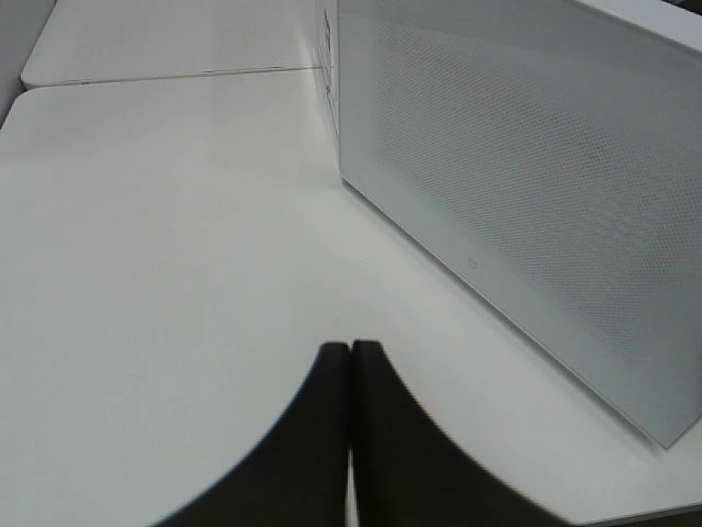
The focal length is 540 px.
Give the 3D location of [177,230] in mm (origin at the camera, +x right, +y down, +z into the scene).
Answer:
(-157, -9, 494)

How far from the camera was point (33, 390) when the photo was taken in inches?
15.36

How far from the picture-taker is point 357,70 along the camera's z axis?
0.433 metres

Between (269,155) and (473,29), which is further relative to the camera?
(269,155)

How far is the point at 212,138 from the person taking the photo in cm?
58.4

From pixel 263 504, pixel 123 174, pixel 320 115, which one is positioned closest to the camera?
pixel 263 504

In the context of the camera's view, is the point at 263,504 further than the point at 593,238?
No

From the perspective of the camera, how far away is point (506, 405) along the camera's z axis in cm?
38.1

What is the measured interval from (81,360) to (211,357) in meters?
0.095

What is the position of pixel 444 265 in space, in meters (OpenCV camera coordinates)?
(0.083, 0.022, 0.467)

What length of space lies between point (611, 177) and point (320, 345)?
9.19 inches

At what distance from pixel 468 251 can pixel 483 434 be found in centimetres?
13.3

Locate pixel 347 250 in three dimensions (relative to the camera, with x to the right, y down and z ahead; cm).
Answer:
(-0.2, 1.0, 47.7)

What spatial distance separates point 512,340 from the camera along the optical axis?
416 mm

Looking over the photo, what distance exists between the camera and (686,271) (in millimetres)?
275

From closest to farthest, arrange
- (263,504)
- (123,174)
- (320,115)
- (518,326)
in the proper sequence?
(263,504)
(518,326)
(123,174)
(320,115)

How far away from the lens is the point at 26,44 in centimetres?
69.2

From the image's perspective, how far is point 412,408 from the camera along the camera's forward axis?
89 mm

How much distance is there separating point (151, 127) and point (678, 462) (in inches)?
22.12

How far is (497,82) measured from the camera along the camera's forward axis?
0.318 meters

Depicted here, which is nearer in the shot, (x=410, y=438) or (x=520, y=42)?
(x=410, y=438)

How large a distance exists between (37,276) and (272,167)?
230mm

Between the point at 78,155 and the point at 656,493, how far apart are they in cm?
57.8
